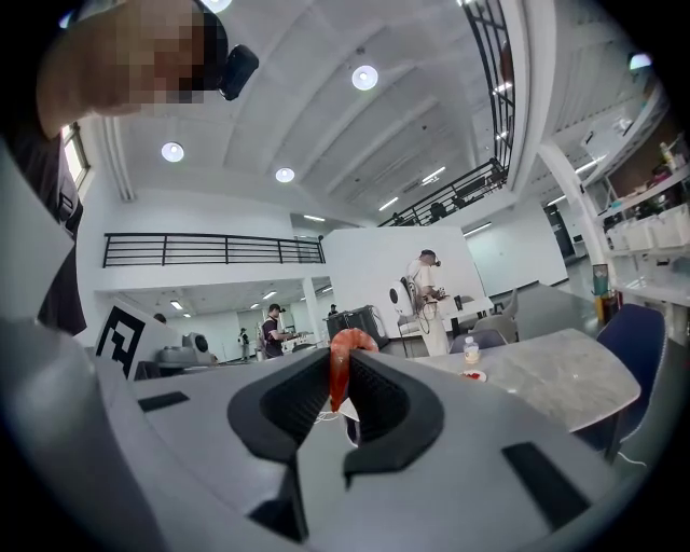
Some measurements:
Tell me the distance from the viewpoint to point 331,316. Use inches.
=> Maybe 174.5 in.
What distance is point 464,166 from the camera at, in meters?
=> That's 5.430 m.
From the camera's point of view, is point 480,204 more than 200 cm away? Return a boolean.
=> True
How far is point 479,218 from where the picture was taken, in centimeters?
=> Around 338.3 cm.
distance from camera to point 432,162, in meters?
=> Looks like 5.437 m.
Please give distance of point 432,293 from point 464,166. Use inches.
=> approx 297.5 in
